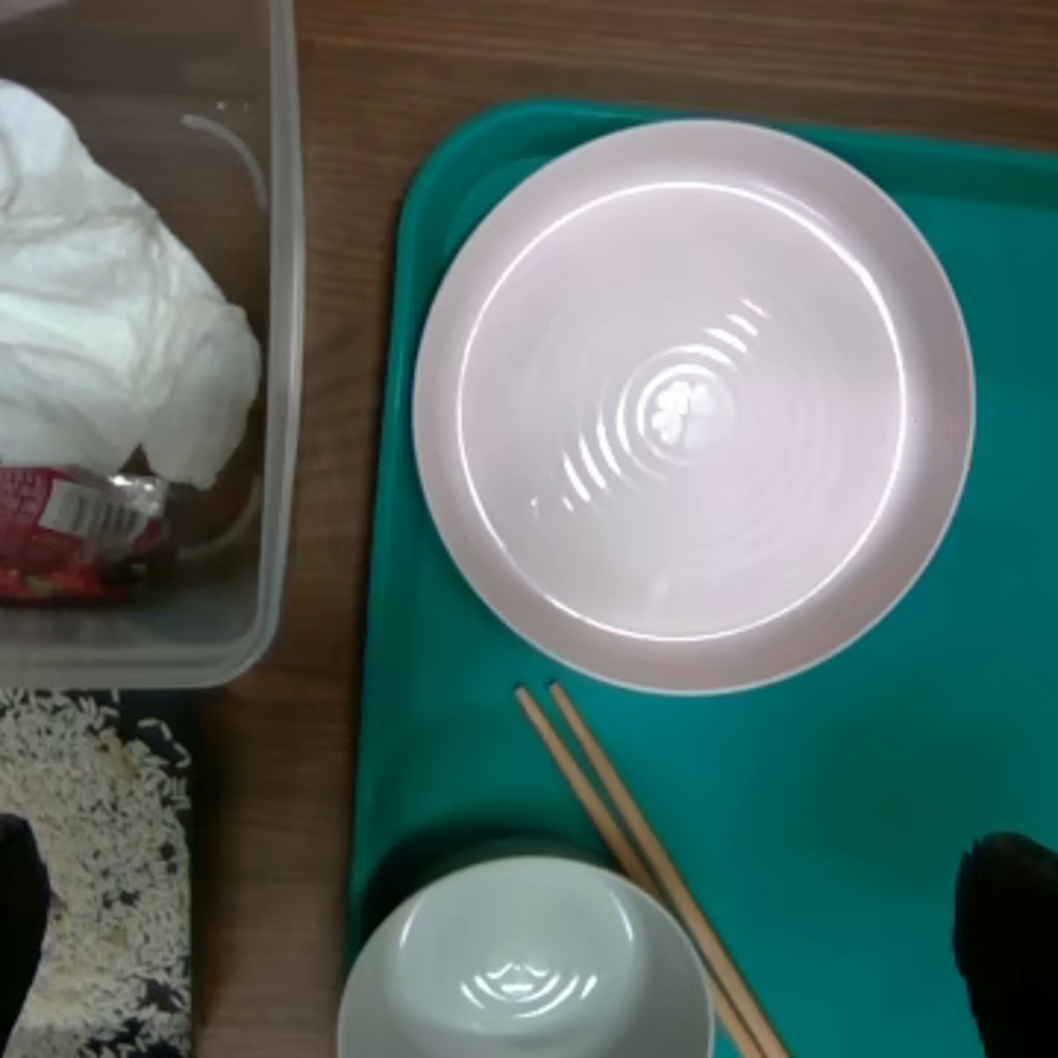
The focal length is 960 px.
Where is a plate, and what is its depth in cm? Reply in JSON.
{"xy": [695, 386], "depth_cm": 32.8}
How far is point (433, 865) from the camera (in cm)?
34.1
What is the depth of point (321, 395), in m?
0.33
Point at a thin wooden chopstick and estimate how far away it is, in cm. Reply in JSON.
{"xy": [533, 706], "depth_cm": 33.5}
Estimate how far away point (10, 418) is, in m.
0.31
